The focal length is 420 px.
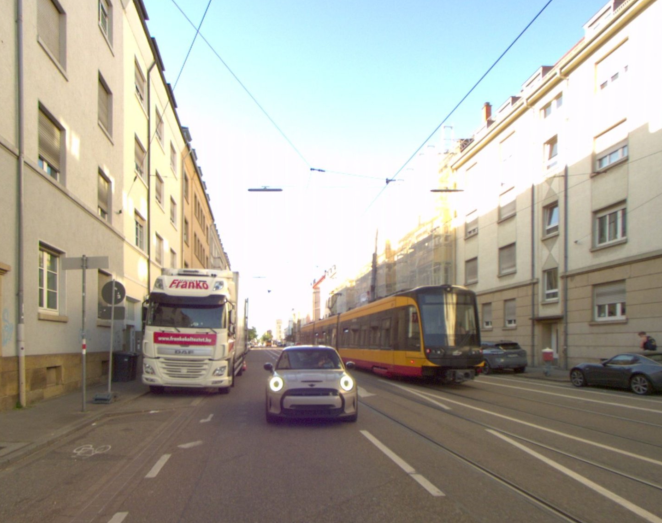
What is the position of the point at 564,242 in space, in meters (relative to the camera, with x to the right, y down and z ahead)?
(11.00, -0.63, 22.56)

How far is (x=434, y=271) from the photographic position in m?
32.6

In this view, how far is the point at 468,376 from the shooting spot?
12246mm

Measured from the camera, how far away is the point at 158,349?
10658mm

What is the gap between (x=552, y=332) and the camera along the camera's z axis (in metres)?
23.1

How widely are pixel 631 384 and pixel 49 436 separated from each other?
15.3 metres

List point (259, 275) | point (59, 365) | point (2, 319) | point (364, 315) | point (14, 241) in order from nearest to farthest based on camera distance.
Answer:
point (2, 319)
point (14, 241)
point (59, 365)
point (364, 315)
point (259, 275)

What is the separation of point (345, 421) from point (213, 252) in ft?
143

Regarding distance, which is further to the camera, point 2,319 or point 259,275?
point 259,275

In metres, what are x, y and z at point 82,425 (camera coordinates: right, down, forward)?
(-4.71, 3.02, 6.94)

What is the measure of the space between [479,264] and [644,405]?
61.0ft

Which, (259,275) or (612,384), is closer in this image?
(612,384)

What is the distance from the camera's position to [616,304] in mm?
19262

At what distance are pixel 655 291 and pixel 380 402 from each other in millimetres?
12632

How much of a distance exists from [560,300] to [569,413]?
13662 mm

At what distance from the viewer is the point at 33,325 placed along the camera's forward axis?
8868 mm

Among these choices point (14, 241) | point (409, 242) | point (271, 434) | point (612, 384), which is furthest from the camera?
point (409, 242)

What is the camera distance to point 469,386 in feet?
39.9

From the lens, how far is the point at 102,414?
8033 mm

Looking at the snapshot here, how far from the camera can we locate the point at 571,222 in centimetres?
2219

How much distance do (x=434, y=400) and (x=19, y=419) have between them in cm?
987

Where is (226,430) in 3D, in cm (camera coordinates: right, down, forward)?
(-198, 314, 724)

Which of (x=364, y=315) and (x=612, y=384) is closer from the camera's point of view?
(x=612, y=384)
